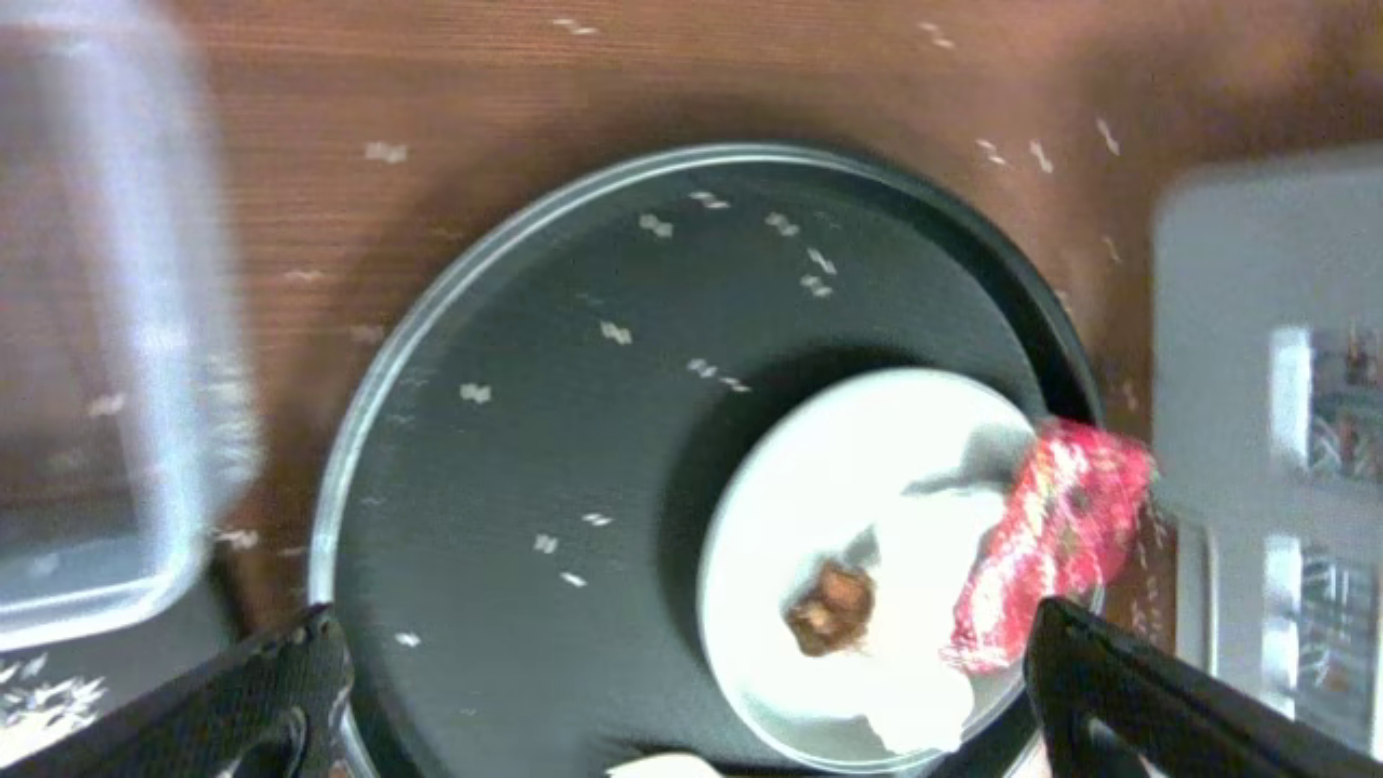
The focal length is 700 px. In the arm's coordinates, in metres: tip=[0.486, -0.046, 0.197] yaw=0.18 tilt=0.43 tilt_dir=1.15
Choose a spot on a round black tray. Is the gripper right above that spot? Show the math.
Round black tray: pixel (731, 273)
Going straight down, the gripper lands at: (567, 423)
Gap right in the image: about 0.069 m
Gap up in the image: about 0.062 m
Image right, in the arm's axes = (cos(yaw), sin(yaw)) = (cos(0.18), sin(0.18)) = (0.984, 0.179)
Image up, in the arm's axes = (-sin(yaw), cos(yaw)) = (-0.179, 0.984)
Move = gap right * image right + gap up * image up = 0.069 * (0.984, 0.179) + 0.062 * (-0.179, 0.984) = (0.057, 0.073) m
Goal = tip + move = (0.486, -0.046) + (0.057, 0.073) = (0.543, 0.027) m
Distance to move = sqrt(0.057^2 + 0.073^2) = 0.093 m
Lined up (within 0.02 m)? 0.093 >= 0.02, so no
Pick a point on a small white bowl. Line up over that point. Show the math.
Small white bowl: pixel (910, 428)
Going straight down, the gripper lands at: (567, 423)
Gap right in the image: about 0.158 m
Gap up in the image: about -0.007 m
Image right, in the arm's axes = (cos(yaw), sin(yaw)) = (cos(0.18), sin(0.18)) = (0.984, 0.179)
Image up, in the arm's axes = (-sin(yaw), cos(yaw)) = (-0.179, 0.984)
Move = gap right * image right + gap up * image up = 0.158 * (0.984, 0.179) + (-0.007) * (-0.179, 0.984) = (0.157, 0.021) m
Goal = tip + move = (0.486, -0.046) + (0.157, 0.021) = (0.643, -0.025) m
Distance to move = sqrt(0.157^2 + 0.021^2) = 0.158 m
Lined up already (within 0.02 m)? 0.158 >= 0.02, so no
